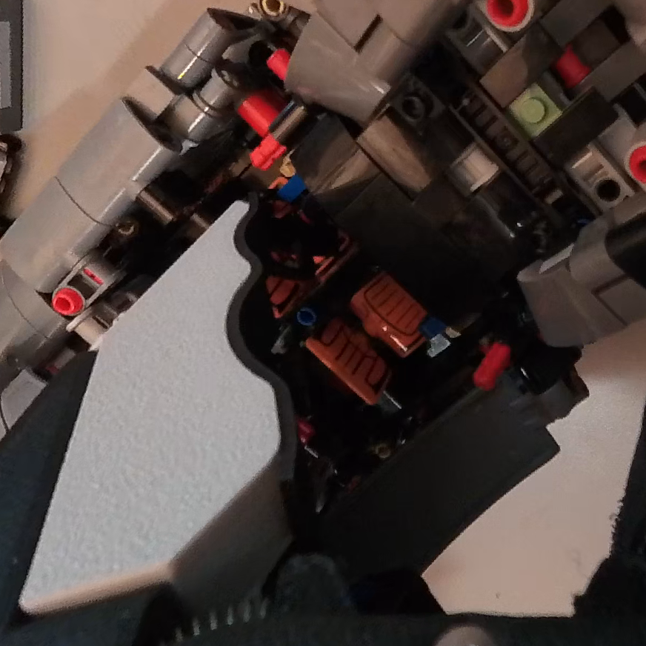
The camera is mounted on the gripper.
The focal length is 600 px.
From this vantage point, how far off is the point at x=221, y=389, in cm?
8.7 cm.
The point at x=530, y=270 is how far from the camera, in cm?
10.6 cm.
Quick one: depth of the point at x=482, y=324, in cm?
13.6 cm.
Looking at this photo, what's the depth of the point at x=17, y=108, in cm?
19.0 cm.
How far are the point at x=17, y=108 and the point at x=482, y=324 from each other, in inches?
5.8 in.
